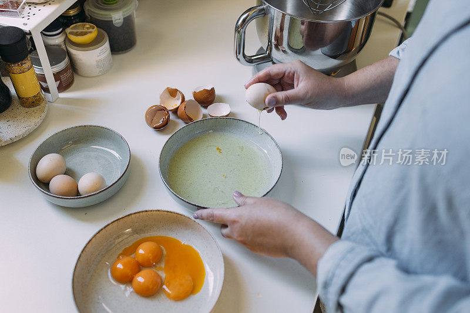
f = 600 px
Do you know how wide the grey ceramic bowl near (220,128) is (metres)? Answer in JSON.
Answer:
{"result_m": 0.202}
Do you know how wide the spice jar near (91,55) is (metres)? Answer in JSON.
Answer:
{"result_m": 0.077}
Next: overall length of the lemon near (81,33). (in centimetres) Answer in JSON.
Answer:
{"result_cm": 5.8}
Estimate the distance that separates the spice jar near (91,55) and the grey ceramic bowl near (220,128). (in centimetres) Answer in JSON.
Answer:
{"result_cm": 28.7}
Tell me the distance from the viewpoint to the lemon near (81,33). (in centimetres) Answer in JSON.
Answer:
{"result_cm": 112.7}
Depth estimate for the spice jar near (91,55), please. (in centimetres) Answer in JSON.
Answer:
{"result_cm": 113.4}
